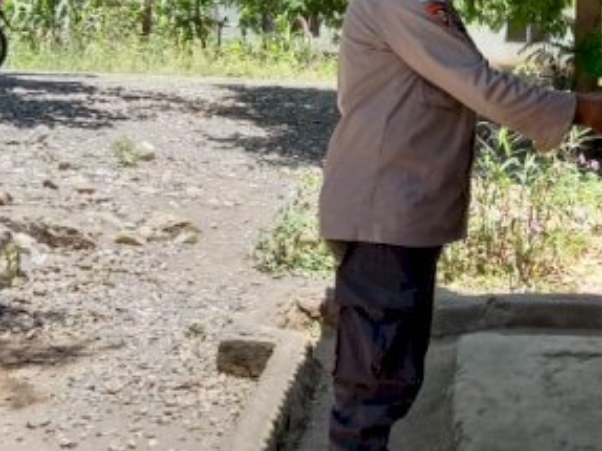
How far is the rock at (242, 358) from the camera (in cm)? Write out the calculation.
Endpoints: (215, 357), (271, 357)
True span ~ 22.1 cm
Span in the image = 271 - 215 = 56 px
Focal length ~ 1290 px
Depth = focal length * true span / span in the image = 1290 * 22.1 / 56 = 509.1 cm
